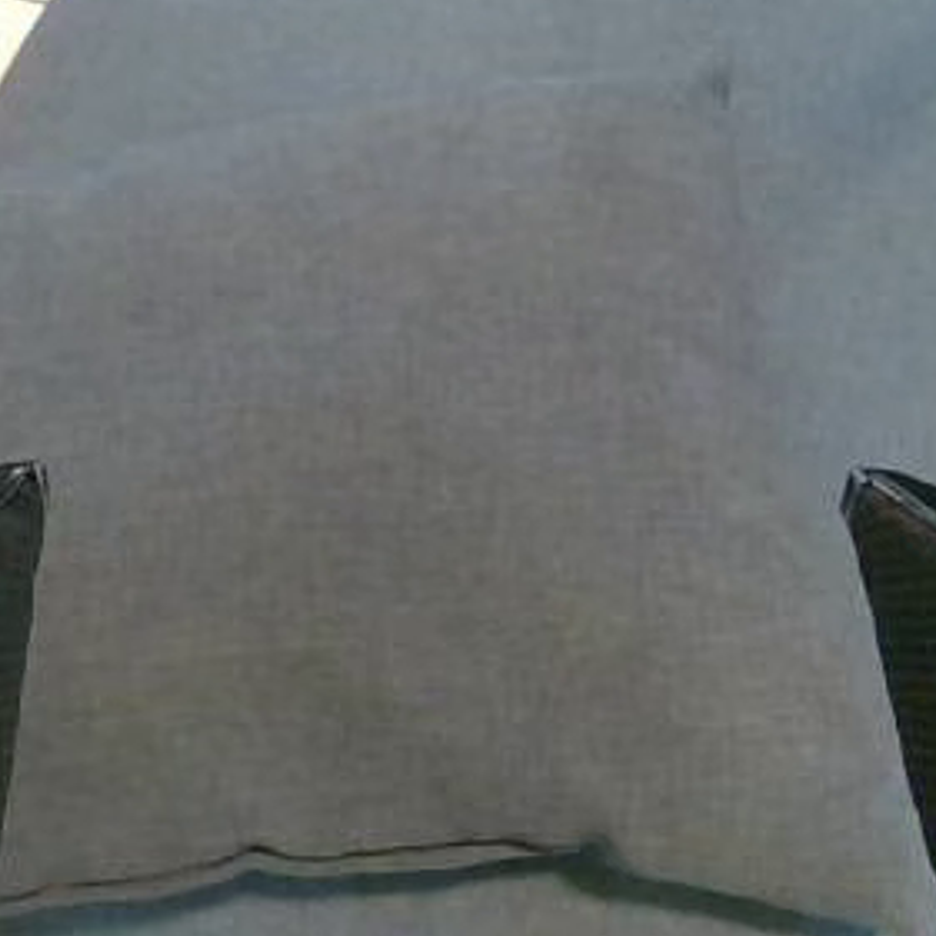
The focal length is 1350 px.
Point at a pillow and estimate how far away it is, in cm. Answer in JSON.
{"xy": [424, 581], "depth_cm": 32.5}
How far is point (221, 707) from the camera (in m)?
0.328
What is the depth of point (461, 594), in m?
0.322
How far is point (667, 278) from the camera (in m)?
0.372
